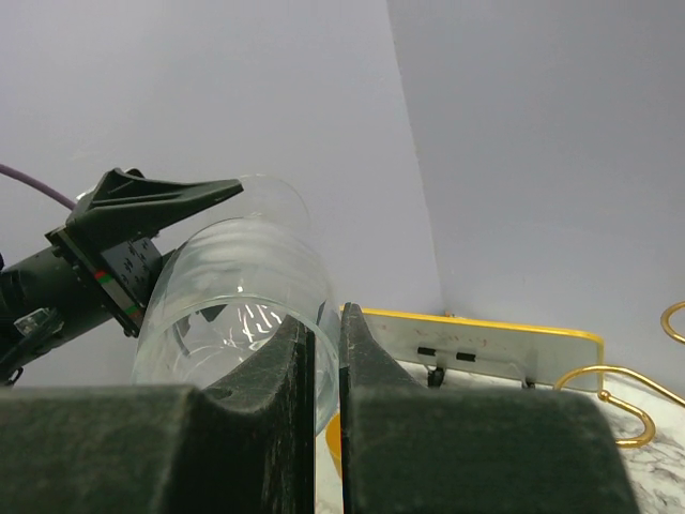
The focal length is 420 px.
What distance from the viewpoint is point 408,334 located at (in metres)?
0.578

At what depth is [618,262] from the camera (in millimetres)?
592

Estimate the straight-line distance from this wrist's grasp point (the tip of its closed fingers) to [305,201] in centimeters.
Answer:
58.2

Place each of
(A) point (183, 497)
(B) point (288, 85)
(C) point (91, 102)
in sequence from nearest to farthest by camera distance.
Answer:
(A) point (183, 497) < (C) point (91, 102) < (B) point (288, 85)

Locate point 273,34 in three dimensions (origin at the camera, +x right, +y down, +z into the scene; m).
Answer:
(-0.109, -0.338, 0.624)

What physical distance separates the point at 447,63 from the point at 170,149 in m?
0.457

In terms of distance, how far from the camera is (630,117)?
50.3 centimetres

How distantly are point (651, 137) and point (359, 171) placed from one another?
434 mm

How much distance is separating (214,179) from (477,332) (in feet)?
1.391

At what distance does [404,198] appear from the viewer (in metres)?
0.837

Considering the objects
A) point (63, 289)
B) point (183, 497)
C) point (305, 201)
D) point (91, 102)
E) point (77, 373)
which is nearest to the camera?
point (183, 497)

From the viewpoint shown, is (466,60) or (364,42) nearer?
(466,60)

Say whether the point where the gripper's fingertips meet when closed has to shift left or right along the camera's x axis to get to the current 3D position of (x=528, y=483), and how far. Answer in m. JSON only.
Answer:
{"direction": "right", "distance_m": 0.018}

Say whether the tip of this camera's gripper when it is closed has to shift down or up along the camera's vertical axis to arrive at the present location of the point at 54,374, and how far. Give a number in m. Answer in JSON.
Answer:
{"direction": "down", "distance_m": 0.133}

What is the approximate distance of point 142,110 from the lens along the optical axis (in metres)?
0.547

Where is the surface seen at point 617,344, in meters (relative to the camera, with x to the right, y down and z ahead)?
(0.424, 0.132, 0.649)

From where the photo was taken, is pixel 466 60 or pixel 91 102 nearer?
pixel 91 102

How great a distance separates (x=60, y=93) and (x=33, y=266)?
1.179 ft

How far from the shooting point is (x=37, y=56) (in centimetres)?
47.5

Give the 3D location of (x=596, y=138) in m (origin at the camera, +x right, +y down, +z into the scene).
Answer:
(0.330, -0.160, 0.546)

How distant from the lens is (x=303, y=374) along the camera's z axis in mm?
95

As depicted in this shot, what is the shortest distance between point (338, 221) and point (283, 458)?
0.699 meters

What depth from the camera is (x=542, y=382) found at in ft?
2.069

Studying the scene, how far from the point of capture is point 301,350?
0.099 meters

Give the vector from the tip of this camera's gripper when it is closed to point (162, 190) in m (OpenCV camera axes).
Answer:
(-0.104, -0.061, 0.100)

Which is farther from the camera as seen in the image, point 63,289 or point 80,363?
point 80,363

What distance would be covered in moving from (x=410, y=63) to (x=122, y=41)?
467 mm
